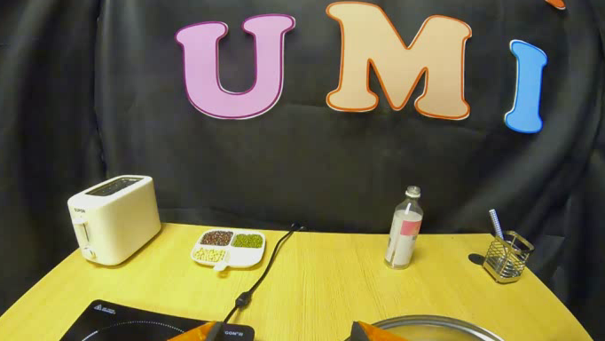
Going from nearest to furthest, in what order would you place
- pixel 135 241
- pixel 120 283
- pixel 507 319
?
1. pixel 507 319
2. pixel 120 283
3. pixel 135 241

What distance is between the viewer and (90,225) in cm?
43.2

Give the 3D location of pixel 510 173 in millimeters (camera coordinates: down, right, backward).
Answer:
(-13, 571, -629)

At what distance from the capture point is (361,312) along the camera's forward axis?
1.309ft

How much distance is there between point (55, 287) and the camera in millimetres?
355

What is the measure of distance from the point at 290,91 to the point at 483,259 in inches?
24.81

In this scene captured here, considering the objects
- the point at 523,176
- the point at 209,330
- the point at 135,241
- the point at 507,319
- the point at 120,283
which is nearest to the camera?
the point at 209,330

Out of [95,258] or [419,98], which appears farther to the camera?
[419,98]

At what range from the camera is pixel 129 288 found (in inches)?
16.11

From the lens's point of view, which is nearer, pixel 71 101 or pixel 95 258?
pixel 95 258

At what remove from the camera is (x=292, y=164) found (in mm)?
685

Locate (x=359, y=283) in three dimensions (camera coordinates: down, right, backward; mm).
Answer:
(233, 108, -477)

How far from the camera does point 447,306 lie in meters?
0.396

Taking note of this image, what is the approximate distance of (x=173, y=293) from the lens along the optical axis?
1.368 ft

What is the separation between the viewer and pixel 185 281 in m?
0.457

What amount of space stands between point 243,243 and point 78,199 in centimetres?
37.2

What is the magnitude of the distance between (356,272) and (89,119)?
855 mm

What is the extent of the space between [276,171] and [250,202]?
0.116m

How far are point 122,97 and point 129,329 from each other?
2.228ft

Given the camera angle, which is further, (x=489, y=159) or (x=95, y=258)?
(x=489, y=159)

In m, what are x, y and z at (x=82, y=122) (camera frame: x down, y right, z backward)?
(-0.187, -0.629, -0.636)

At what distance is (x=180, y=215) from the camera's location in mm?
733

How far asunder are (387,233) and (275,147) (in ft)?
1.250
